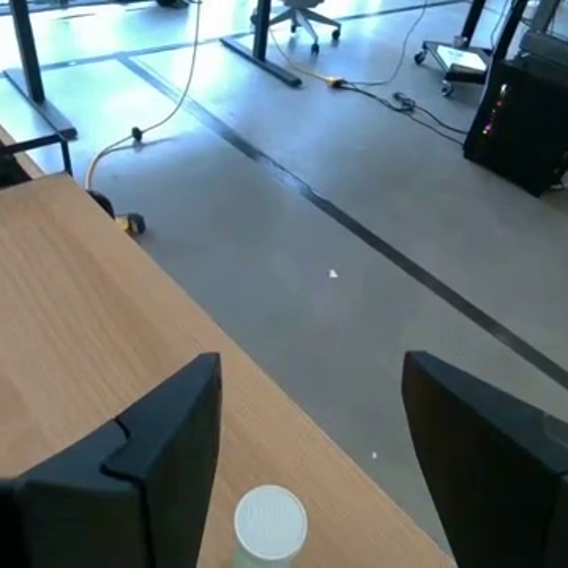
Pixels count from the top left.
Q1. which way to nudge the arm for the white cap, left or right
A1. Left.

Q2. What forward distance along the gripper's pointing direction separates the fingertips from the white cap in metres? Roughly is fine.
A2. 0.04 m.

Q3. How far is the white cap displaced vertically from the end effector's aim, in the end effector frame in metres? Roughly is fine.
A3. Down: 0.08 m.

